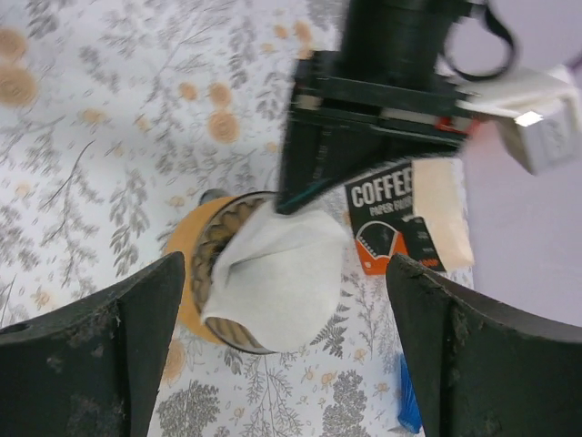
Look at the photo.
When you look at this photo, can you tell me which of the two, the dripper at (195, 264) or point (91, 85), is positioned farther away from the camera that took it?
point (91, 85)
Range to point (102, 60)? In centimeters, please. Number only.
36.2
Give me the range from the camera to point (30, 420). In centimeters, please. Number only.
6.4
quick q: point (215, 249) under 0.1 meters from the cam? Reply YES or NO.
NO
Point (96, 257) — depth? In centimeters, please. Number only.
33.4
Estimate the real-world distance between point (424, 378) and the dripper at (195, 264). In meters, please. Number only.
0.164
